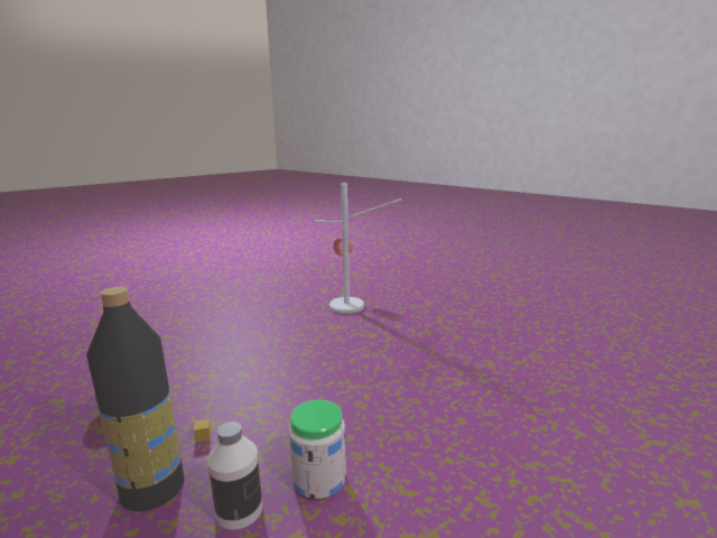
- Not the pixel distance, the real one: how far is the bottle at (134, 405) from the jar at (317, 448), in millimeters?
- Around 243 mm
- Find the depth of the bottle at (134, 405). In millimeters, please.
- Around 557 mm
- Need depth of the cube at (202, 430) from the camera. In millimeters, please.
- Around 733 mm
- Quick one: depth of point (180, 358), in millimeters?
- Around 1011 mm
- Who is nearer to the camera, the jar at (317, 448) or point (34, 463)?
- The jar at (317, 448)
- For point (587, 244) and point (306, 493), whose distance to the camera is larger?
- Point (587, 244)
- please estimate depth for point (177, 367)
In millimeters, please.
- Around 973 mm
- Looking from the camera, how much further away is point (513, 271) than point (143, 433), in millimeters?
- Around 1008 mm
